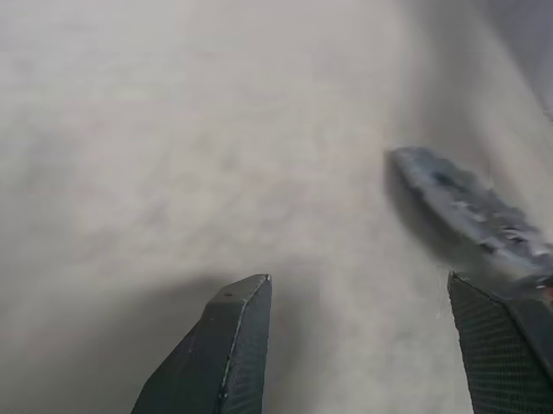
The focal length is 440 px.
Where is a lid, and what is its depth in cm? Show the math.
Pixel: (473, 214)
Edges: (405, 147), (548, 277)
Apparent size = √((548 − 405)² + (277 − 147)²) = 193 px
True size ≈ 8.5 cm
Depth = focal length × true size / apparent size = 440 × 8.5 / 193 = 19.4 cm
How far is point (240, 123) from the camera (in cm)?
14.6
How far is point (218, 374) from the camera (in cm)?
6.6
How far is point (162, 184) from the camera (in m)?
0.115
